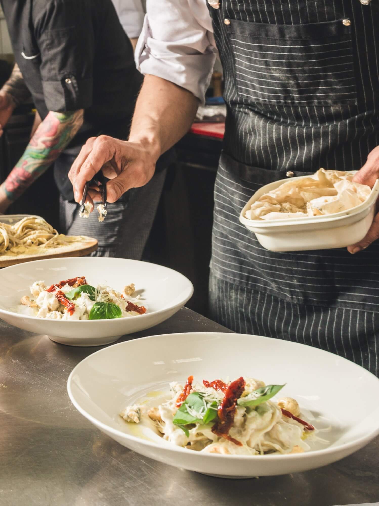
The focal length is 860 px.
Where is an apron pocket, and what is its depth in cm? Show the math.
Pixel: (294, 62)
Edges: (233, 55), (353, 69)
Span in pixels = sqrt((353 - 233)**2 + (69 - 55)**2) = 121 px
True span ~ 18.5 cm
Depth = focal length * true span / span in pixels = 860 * 18.5 / 121 = 131.5 cm
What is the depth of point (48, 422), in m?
1.004
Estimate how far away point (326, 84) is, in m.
1.305
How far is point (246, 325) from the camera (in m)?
1.499
